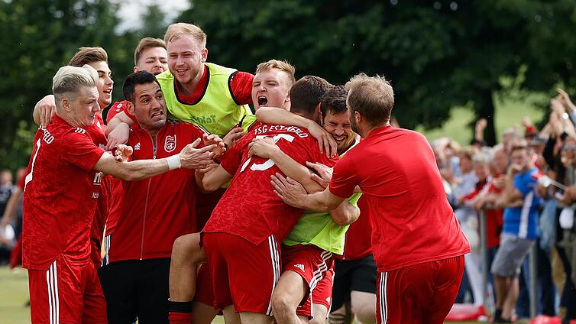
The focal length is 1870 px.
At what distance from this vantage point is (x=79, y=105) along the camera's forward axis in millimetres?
13592

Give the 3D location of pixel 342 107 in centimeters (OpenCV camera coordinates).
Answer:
(39, -39, 1353)

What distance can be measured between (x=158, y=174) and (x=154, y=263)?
50.2 inches

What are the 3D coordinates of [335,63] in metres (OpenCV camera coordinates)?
(1.40, -2.89, 54.78)

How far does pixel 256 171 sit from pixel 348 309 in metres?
5.92

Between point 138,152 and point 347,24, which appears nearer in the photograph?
point 138,152

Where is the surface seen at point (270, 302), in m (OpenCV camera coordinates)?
(-0.12, 0.96, 12.81)

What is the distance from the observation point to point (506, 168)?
26.7 meters

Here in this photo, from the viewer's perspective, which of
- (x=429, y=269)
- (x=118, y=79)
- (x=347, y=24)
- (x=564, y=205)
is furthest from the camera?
(x=118, y=79)

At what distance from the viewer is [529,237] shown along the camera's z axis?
2410cm

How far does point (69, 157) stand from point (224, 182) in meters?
1.34

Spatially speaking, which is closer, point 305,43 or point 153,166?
point 153,166

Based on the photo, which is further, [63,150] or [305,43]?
[305,43]

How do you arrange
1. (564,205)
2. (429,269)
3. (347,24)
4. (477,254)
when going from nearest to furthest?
(429,269) < (564,205) < (477,254) < (347,24)

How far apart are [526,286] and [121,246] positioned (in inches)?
469

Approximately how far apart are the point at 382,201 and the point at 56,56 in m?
59.4

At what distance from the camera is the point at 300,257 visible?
13414 millimetres

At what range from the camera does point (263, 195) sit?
13062 mm

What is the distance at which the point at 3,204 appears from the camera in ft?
173

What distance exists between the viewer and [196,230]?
49.7ft

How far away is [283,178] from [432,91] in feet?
129

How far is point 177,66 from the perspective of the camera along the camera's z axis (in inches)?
576

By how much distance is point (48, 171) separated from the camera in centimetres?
1364
